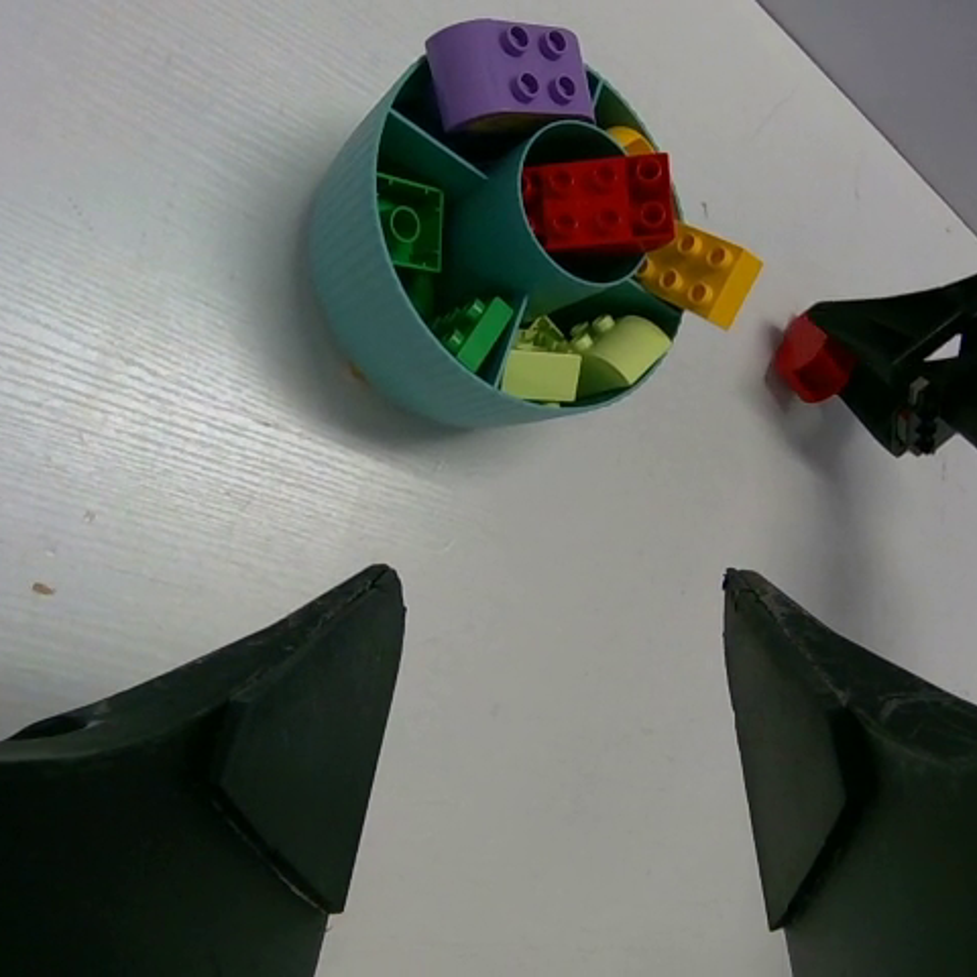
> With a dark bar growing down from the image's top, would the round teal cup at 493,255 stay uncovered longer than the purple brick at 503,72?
Yes.
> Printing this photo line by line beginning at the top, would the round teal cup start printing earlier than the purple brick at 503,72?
No.
